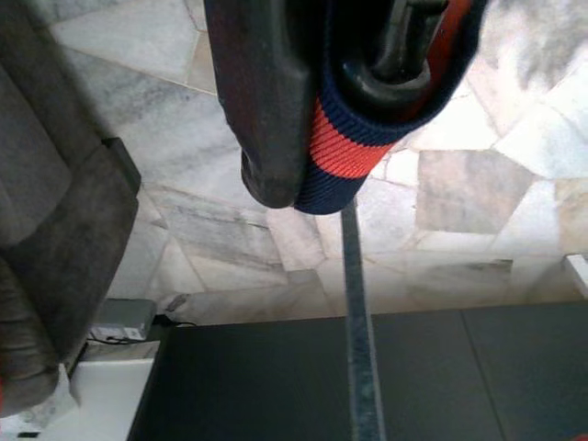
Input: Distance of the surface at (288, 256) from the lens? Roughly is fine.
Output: 105 centimeters
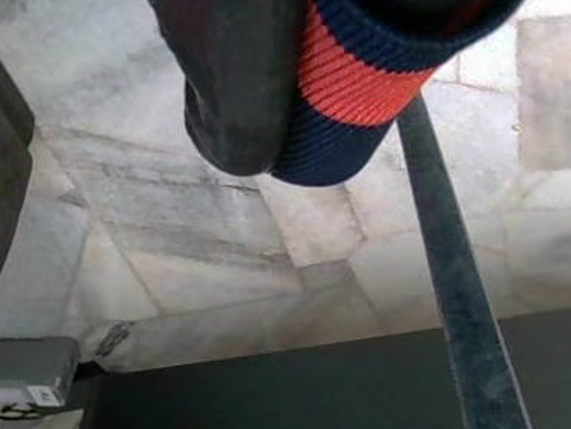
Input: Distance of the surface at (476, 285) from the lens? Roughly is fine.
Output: 21 centimeters
